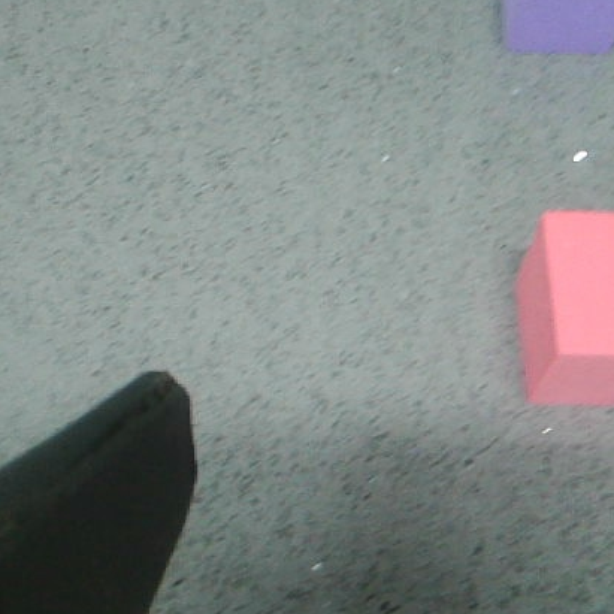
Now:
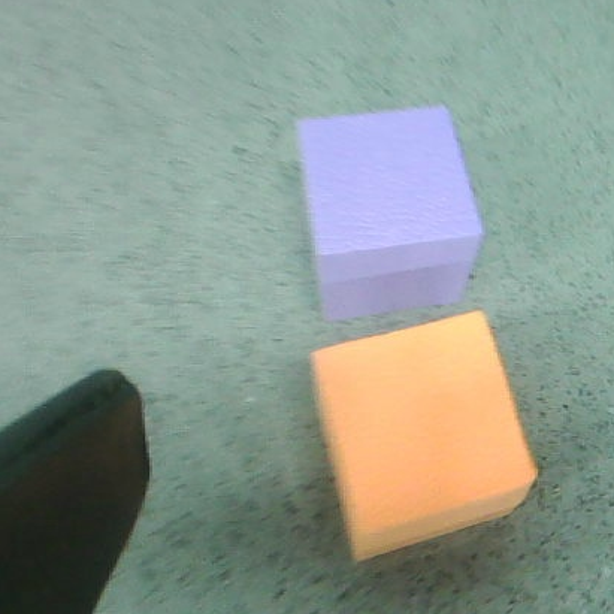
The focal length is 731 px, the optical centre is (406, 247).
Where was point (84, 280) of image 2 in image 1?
[327, 2]
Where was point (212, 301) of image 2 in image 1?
[415, 28]
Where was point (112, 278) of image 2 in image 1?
[346, 4]
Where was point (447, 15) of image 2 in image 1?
out of view
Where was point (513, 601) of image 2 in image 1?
hidden
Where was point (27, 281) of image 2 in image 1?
out of view
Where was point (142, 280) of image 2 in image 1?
[367, 8]
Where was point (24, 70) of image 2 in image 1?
out of view
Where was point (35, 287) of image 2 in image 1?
[294, 1]
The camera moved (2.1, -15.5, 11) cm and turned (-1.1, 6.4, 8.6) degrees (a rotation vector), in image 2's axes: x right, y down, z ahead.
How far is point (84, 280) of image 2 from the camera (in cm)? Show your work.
Match in image 1: (327, 2)
Lens distortion: small
Without the rotation = (327, 2) rotated by (1.1, -6.4, -8.6) degrees = (204, 2)
Parallax in y = 2 − 280 = -278 px
Pixels from centre = 2 − 247 = -245 px
Depth = (focal length × move down − pixels from centre × move ahead) ÷ parallax = (731 × (-15.5) − (-245) × 11) ÷ (-278) = (-11330.5 − (-2695)) ÷ (-278) = -8635.5 ÷ (-278) = 31.1 cm
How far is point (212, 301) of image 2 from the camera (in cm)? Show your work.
Match in image 1: (415, 28)
Lens distortion: small
Without the rotation = (415, 28) rotated by (1.1, -6.4, -8.6) degrees = (299, 18)
Parallax in y = 18 − 301 = -283 px
Pixels from centre = 18 − 247 = -229 px
Depth = (focal length × move down − pixels from centre × move ahead) ÷ parallax = (731 × (-15.5) − (-229) × 11) ÷ (-283) = (-11330.5 − (-2519)) ÷ (-283) = -8811.5 ÷ (-283) = 31.1 cm
